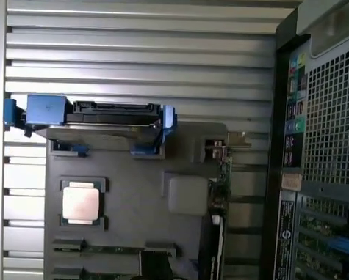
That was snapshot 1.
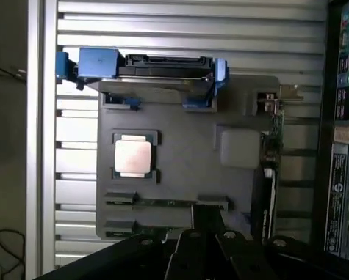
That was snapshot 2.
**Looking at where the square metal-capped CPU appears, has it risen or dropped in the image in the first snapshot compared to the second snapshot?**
dropped

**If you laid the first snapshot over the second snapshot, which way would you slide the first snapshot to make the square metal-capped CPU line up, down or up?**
up

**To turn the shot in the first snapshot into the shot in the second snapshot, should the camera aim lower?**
yes

